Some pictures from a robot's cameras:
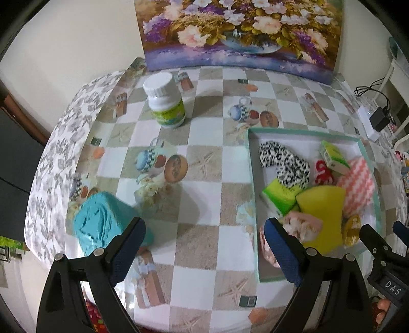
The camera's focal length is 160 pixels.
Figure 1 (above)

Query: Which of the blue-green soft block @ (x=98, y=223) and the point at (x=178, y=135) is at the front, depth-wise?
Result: the blue-green soft block @ (x=98, y=223)
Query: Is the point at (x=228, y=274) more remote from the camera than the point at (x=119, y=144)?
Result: no
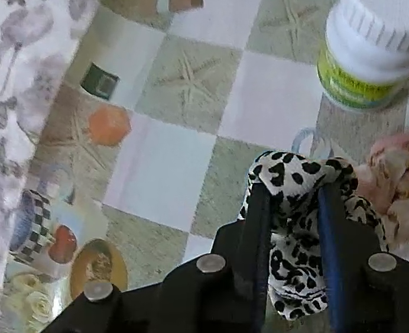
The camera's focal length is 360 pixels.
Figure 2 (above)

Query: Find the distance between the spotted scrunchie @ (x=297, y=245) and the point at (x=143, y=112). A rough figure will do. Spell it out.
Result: one hundred sixty-three millimetres
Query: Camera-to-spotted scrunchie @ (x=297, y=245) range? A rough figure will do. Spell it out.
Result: one hundred twenty millimetres
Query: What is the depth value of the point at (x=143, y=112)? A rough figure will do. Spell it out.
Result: two hundred fifty millimetres
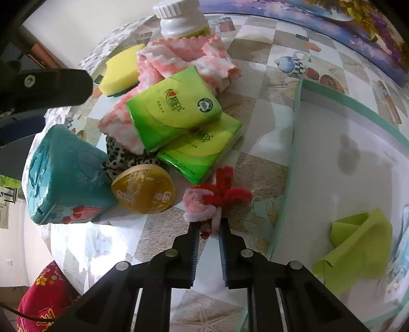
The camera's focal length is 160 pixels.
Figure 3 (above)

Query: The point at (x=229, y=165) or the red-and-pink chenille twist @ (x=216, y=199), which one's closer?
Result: the red-and-pink chenille twist @ (x=216, y=199)
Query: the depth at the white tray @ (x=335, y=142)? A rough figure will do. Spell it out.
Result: one hundred twenty millimetres
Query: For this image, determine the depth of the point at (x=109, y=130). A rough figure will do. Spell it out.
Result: one hundred twenty-five millimetres
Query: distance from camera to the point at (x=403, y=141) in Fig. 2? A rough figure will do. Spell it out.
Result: one hundred ninety-seven millimetres
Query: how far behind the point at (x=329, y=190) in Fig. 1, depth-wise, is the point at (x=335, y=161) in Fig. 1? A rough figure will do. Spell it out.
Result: thirty-one millimetres
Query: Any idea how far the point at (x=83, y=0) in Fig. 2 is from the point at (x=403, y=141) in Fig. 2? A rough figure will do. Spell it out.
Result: two hundred eighty-three millimetres
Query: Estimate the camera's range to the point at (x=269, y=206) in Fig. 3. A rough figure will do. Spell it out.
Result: one hundred twenty-two millimetres
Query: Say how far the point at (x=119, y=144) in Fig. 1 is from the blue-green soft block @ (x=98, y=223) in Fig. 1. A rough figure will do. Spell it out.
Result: one hundred ninety-eight millimetres
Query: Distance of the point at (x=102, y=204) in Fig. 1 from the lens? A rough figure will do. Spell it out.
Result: one hundred fifty-three millimetres
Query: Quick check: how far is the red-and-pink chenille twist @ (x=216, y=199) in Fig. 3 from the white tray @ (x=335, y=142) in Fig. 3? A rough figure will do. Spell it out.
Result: one hundred thirty millimetres
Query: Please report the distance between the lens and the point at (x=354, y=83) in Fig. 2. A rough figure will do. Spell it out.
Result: one hundred eighty-three millimetres
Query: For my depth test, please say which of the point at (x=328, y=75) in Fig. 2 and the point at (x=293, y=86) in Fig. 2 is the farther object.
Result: the point at (x=293, y=86) in Fig. 2
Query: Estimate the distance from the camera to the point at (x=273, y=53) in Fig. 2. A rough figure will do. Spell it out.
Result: two hundred forty-six millimetres
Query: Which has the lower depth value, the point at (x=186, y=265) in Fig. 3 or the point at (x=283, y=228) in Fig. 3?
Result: the point at (x=186, y=265) in Fig. 3
